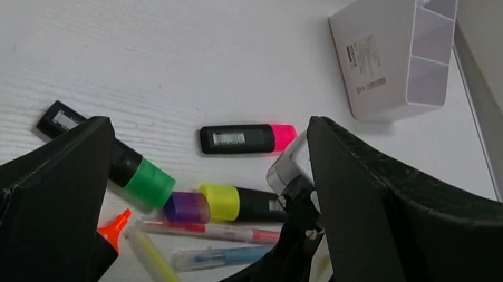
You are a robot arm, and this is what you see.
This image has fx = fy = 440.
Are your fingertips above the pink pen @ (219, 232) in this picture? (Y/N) Y
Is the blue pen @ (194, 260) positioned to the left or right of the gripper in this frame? left
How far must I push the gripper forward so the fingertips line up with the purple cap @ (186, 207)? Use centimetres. approximately 4.6 cm
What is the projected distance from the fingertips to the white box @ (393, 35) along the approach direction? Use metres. approximately 0.259 m
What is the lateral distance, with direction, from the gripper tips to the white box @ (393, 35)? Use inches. 7.6 in right
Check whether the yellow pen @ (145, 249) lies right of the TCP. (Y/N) N
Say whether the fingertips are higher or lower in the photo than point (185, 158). higher
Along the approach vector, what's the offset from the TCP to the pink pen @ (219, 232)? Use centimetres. approximately 4.1 cm
